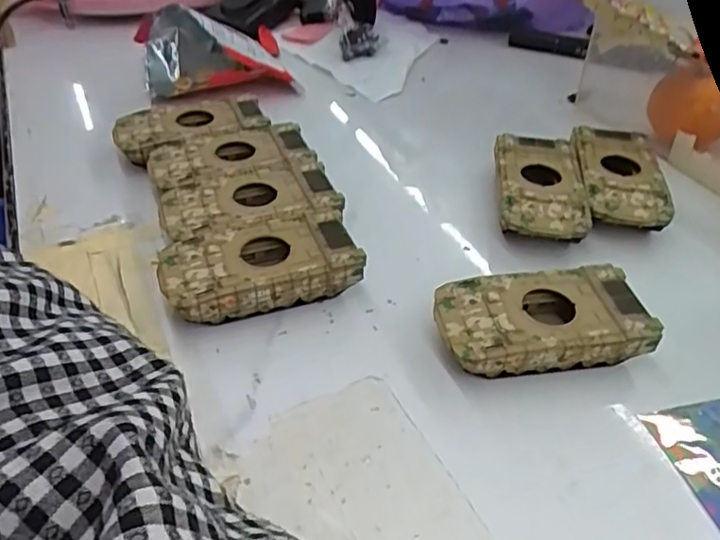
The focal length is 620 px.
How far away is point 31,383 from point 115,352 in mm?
34

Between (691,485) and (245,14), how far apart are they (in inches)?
19.66

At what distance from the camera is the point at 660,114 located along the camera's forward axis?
17.27 inches

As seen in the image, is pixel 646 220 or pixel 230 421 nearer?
pixel 230 421

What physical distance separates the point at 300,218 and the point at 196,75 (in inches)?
8.61

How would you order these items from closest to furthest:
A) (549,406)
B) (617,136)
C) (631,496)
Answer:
(631,496), (549,406), (617,136)

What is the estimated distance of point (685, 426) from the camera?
26.8 centimetres

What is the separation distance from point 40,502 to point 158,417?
0.04 meters

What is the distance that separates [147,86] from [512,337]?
1.163 feet

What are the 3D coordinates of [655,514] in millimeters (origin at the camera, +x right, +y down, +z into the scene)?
(114, 94, 238)

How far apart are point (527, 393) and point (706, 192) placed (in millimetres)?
232

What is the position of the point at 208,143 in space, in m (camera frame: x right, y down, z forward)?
(-0.095, -0.080, 0.388)

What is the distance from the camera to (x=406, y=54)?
0.55m

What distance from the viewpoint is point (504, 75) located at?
626 millimetres

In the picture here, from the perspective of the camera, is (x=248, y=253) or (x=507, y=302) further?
(x=248, y=253)

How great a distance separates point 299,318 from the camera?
30.9 cm

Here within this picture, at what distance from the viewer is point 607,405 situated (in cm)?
27.5

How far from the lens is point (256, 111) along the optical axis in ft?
1.36

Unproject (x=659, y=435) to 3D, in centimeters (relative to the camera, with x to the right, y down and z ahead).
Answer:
(12.8, 7.1, 26.4)

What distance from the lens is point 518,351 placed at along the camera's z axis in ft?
0.88

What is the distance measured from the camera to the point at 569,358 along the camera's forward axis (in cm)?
27.4

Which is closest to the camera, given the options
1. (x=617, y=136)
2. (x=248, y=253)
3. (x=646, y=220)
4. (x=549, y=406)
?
(x=549, y=406)

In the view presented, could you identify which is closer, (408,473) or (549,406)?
(408,473)
